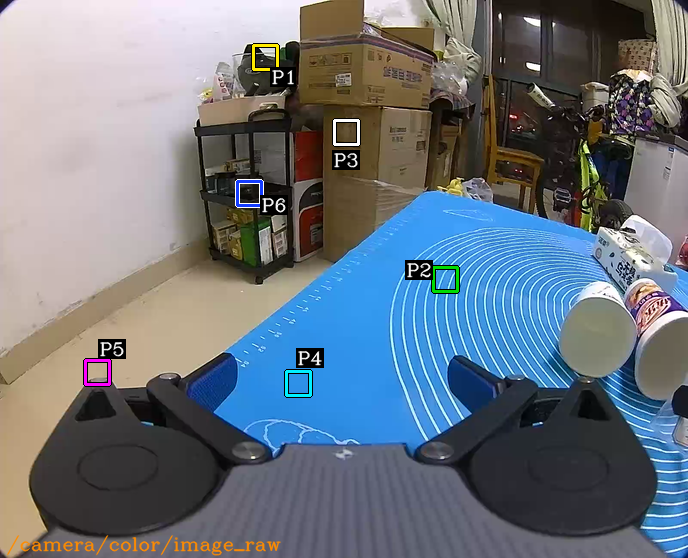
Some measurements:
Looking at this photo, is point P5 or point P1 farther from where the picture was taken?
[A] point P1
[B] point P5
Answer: A
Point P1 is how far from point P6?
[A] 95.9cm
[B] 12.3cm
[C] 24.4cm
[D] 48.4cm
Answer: D
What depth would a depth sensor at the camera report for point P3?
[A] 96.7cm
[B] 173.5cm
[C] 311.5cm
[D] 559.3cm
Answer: A
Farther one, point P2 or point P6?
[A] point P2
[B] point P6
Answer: B
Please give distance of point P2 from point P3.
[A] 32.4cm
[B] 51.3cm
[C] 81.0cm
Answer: C
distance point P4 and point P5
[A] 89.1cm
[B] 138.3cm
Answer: A
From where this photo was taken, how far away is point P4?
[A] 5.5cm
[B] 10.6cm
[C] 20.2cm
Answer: C
